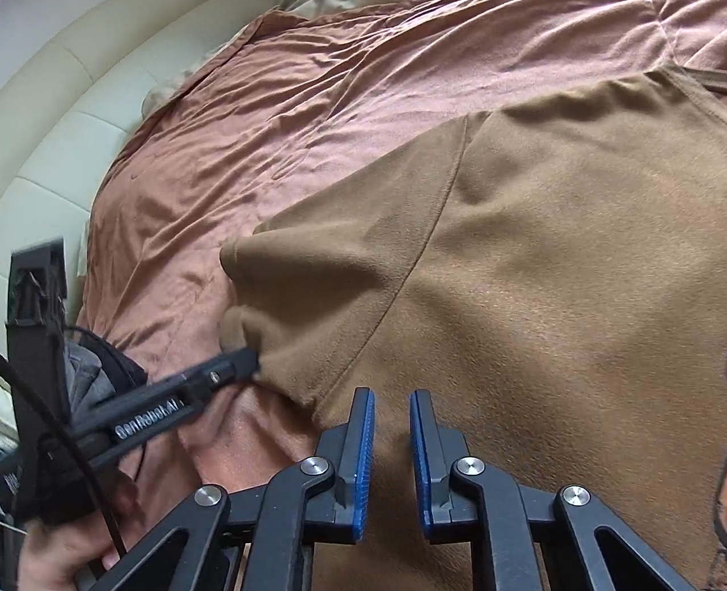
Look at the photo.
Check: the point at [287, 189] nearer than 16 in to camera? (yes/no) Yes.
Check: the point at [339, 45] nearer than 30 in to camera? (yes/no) Yes.
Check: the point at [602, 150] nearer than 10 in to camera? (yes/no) Yes.
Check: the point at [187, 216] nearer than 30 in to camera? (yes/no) Yes.
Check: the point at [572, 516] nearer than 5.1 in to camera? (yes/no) Yes.
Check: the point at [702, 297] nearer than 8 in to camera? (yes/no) Yes.
